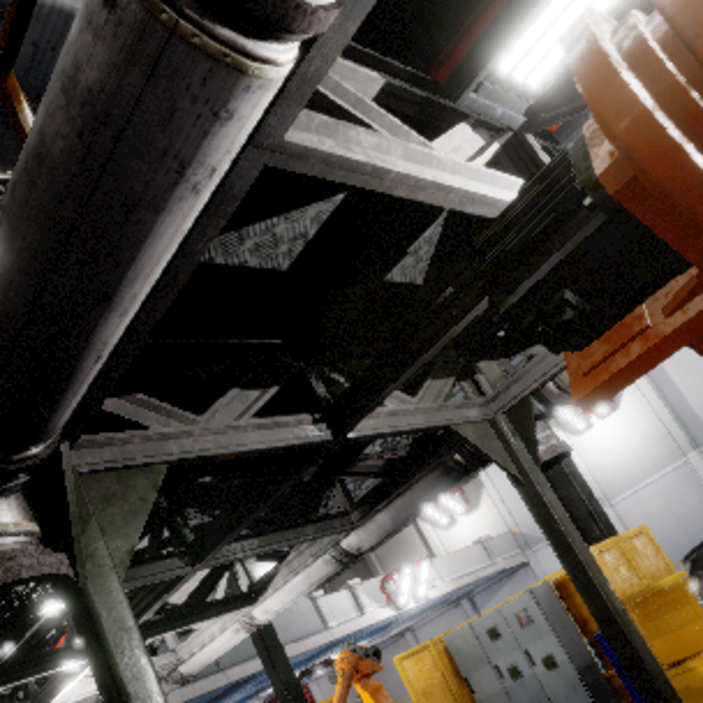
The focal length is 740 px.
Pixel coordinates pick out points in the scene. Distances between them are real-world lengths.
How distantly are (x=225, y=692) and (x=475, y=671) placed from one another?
39.0 ft

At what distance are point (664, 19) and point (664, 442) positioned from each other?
92.6 feet

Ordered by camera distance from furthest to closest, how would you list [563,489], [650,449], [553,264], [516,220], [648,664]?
[650,449] > [563,489] > [648,664] > [516,220] > [553,264]

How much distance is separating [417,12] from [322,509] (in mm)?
27408

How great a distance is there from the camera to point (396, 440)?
25.1 m

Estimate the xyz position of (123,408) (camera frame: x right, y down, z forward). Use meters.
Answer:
(-1.23, 0.33, 3.96)

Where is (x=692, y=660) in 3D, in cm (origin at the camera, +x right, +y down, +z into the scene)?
(449, 410, 935)

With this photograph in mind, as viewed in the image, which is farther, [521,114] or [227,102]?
[521,114]

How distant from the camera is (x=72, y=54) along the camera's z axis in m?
1.90

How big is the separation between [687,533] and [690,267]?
1114 inches

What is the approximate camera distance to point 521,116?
364 cm

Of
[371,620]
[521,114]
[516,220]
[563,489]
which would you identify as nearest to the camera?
[516,220]

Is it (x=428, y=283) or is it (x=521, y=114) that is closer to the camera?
(x=521, y=114)

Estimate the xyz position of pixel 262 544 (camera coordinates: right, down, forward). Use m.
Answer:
(-0.81, 1.78, 6.52)

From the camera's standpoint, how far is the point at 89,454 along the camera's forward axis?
11.9 feet

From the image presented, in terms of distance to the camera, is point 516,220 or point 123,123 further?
point 123,123

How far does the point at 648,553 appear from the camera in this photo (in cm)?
1044

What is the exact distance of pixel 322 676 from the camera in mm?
34388

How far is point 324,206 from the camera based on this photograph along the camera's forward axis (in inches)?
163

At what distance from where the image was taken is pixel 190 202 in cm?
212

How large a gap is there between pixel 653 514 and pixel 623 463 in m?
2.13

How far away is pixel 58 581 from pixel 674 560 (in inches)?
1078

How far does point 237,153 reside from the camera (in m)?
2.32
